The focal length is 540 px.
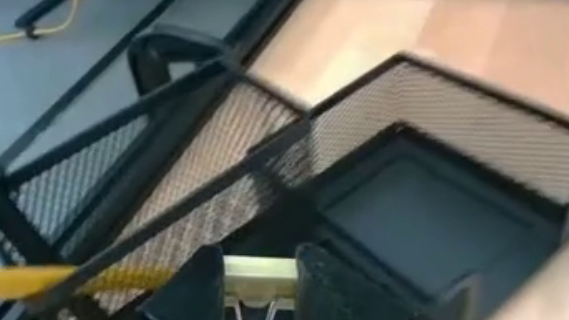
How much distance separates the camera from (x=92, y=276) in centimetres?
13.9

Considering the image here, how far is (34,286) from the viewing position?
5.05 inches

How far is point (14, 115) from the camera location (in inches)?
72.54

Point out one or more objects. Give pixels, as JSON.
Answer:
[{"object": "black mesh organizer", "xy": [455, 189]}]

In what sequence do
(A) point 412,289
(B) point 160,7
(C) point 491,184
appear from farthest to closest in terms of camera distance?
1. (B) point 160,7
2. (C) point 491,184
3. (A) point 412,289

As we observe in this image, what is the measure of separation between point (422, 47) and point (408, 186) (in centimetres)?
13.3

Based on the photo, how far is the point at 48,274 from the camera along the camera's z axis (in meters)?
0.13

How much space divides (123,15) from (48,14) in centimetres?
42.8

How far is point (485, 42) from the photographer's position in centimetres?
36.7

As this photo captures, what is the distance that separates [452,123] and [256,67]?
0.15 metres

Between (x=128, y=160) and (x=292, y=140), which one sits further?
(x=128, y=160)

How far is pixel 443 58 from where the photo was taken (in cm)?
35.8

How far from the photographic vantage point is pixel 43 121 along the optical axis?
1778mm

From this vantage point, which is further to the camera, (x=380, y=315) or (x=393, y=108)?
(x=393, y=108)

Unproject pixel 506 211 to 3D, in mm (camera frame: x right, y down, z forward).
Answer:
(99, 24, 256)

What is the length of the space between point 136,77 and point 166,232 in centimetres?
25.0

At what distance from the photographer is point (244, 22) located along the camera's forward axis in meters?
0.39

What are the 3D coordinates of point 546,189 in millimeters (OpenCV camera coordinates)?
(111, 13, 248)
